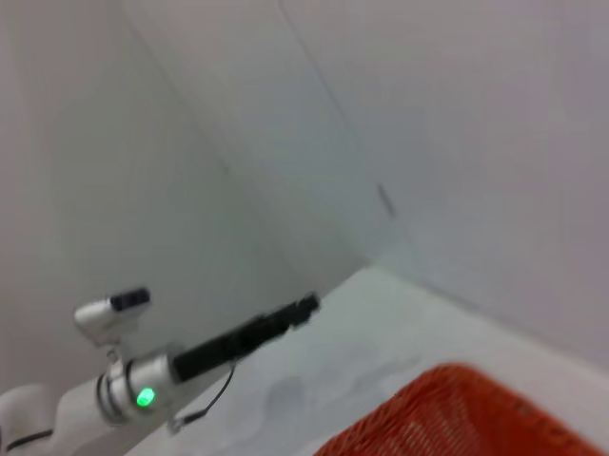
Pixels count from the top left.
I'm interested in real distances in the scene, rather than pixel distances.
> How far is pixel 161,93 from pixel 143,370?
61.3 centimeters
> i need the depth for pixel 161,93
104.9 centimeters
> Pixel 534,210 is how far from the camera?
43.9 centimeters
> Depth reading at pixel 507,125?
41.3 centimeters
